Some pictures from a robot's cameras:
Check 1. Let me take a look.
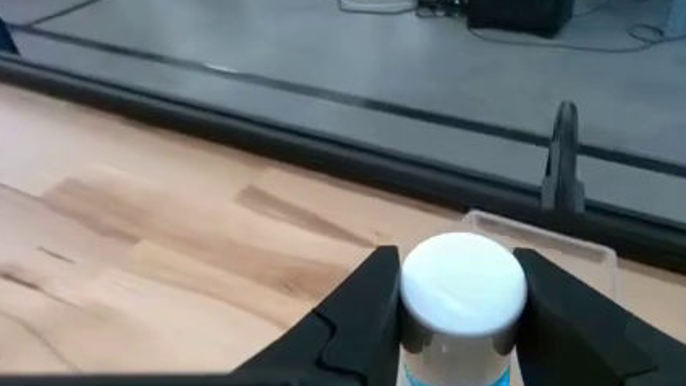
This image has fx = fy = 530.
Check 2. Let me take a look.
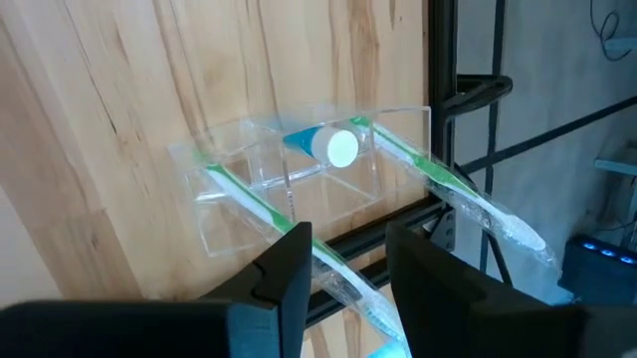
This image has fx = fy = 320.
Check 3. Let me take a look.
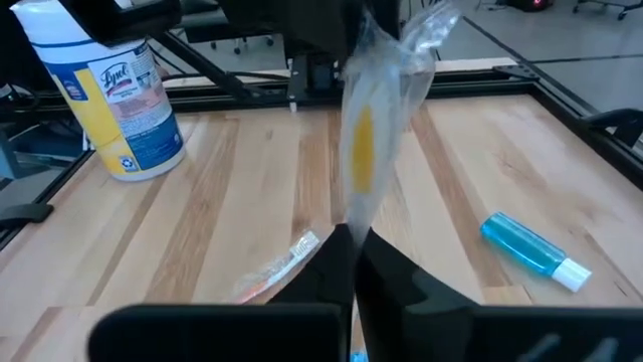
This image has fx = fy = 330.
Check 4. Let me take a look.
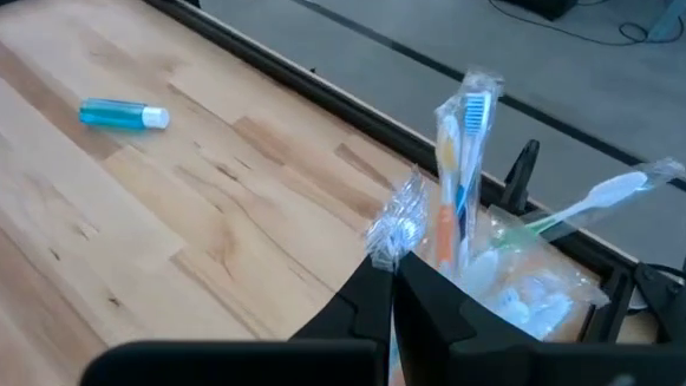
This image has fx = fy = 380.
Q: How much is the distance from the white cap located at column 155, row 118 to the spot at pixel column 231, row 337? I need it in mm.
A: 263 millimeters
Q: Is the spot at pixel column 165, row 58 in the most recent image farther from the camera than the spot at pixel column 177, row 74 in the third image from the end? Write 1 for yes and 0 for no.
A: 1
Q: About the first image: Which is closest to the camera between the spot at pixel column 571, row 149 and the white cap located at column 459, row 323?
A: the white cap located at column 459, row 323
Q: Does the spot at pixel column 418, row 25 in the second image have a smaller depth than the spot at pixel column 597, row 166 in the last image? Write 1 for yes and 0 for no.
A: 1
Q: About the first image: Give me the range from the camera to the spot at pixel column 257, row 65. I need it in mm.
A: 2522 millimeters
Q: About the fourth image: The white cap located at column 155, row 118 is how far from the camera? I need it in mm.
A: 433 millimeters
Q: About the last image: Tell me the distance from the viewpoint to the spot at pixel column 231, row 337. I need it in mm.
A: 309 millimeters
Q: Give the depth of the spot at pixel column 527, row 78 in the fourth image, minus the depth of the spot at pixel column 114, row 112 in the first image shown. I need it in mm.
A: 1595 millimeters
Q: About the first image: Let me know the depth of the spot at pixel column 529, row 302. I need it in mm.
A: 85 millimeters
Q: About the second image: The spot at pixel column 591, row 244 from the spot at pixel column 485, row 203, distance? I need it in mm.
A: 3234 millimeters
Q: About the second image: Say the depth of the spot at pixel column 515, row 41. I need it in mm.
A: 1706 millimeters
